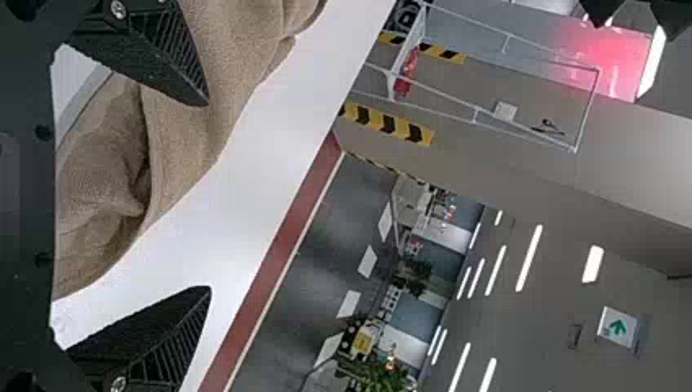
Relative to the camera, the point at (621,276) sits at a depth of 3.1 m.
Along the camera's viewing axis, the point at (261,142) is 0.5 m out.
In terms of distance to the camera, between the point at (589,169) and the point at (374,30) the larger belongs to the point at (589,169).
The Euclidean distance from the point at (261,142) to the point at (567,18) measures 2.7 m.
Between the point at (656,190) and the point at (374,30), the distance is 2.1 m.
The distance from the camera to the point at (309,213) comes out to 3.1 m.
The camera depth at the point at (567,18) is 2.4 m.
